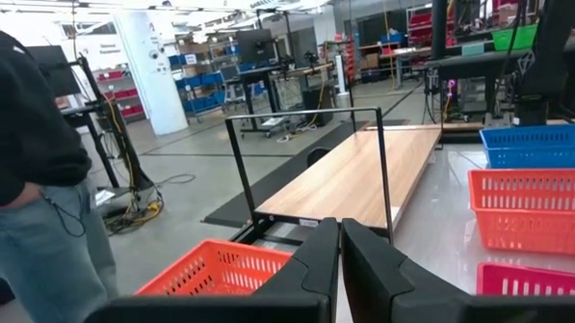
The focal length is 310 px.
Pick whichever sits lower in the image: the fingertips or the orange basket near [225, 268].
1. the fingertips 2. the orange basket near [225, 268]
2
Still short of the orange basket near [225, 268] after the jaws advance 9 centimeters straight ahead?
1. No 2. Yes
2
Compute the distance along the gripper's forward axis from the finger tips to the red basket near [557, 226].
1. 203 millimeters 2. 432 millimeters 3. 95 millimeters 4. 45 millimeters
1
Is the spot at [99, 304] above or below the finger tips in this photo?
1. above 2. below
2
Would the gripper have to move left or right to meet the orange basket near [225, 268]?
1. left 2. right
1
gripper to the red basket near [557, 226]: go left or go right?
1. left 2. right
2
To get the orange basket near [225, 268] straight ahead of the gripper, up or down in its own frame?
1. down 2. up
1
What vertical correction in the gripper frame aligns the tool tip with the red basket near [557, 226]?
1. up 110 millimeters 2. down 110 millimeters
2
